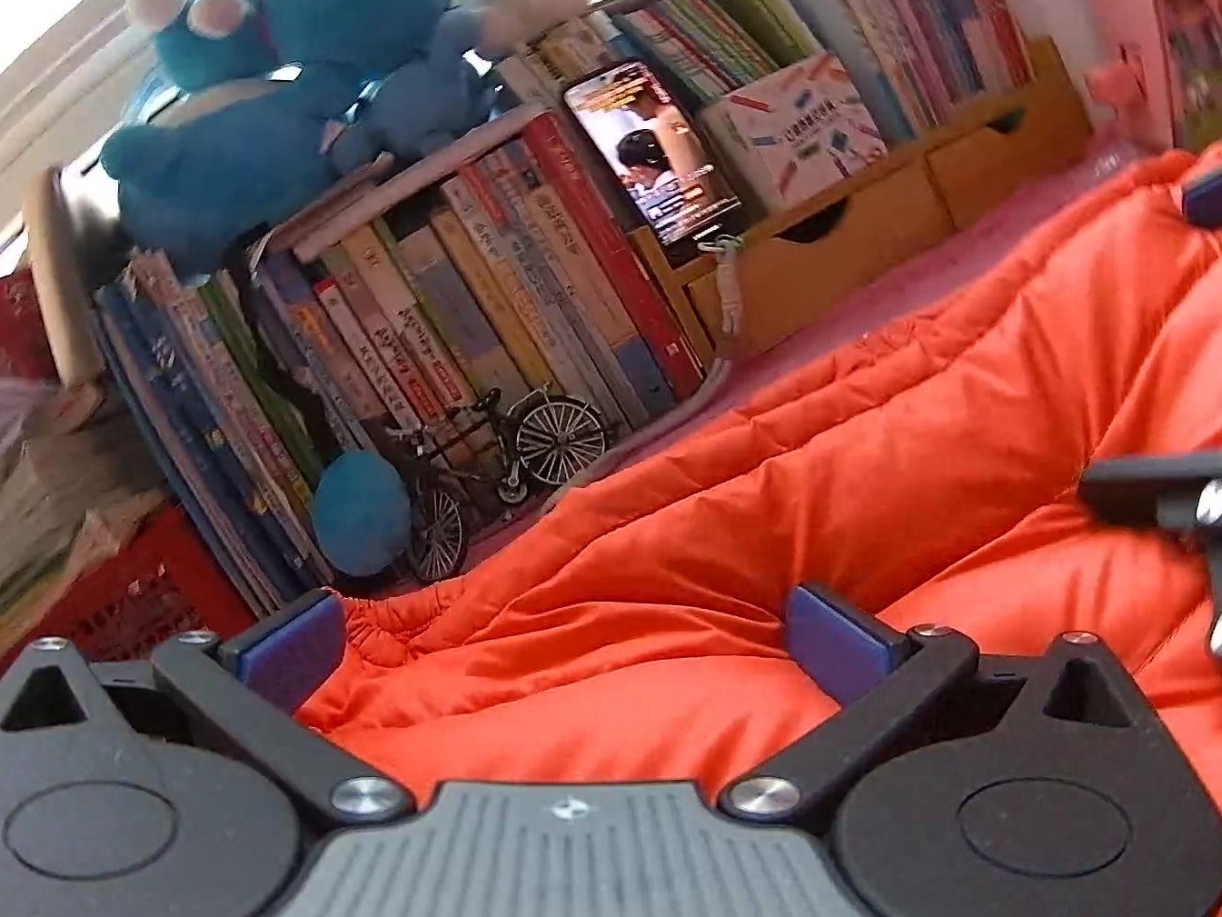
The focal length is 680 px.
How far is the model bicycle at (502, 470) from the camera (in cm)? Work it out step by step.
Real size ≈ 13.9 cm
Opposite edges: (412, 507), (606, 428)
Size in pixels = √((606 - 412)² + (507 - 428)²) = 209 px
Distance = focal length × real size / size in pixels = 680 × 13.9 / 209 = 45.2 cm
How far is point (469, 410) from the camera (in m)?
0.466
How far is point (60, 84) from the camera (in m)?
0.480
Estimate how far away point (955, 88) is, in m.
0.486
